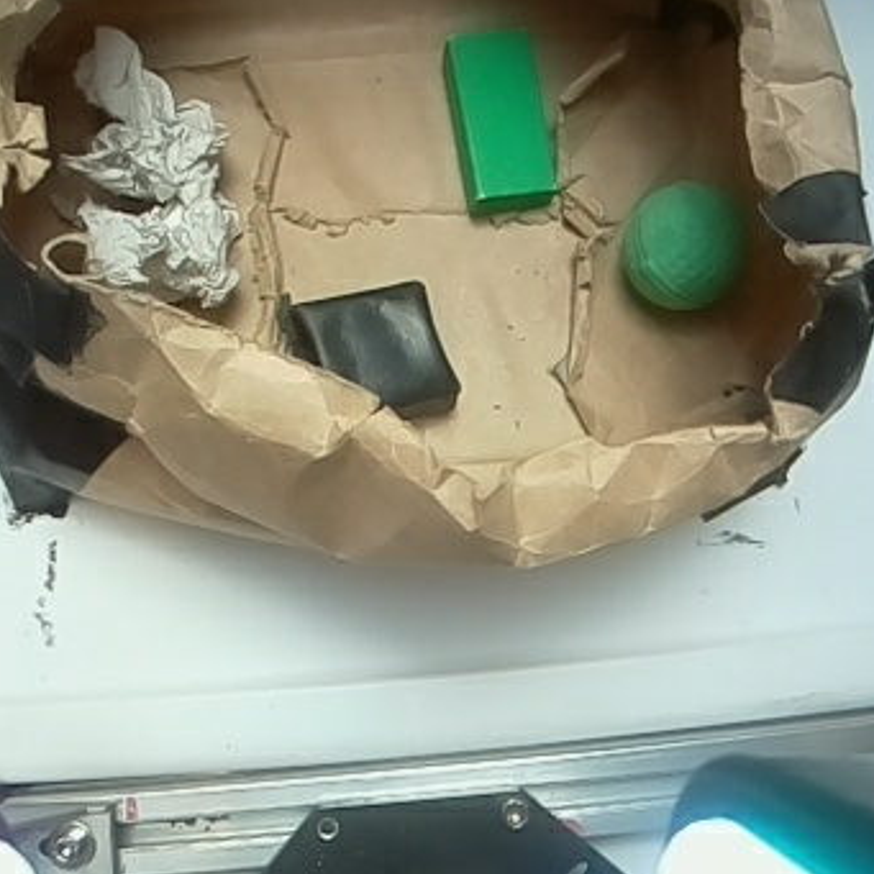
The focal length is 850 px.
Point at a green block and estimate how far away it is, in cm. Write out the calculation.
Location: (498, 119)
Opposite edges: (489, 31), (518, 211)
Span in the image = √((518 − 489)² + (211 − 31)²) = 182 px
Real span ≈ 6.5 cm
Depth = focal length × real span / span in the image = 850 × 6.5 / 182 = 30.4 cm
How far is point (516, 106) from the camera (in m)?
0.286
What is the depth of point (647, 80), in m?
0.290
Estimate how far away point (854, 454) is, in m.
0.290
